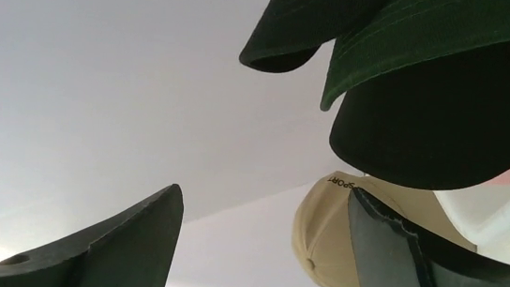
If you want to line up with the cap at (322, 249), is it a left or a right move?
right
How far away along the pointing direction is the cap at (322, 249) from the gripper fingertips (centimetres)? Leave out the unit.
14.2
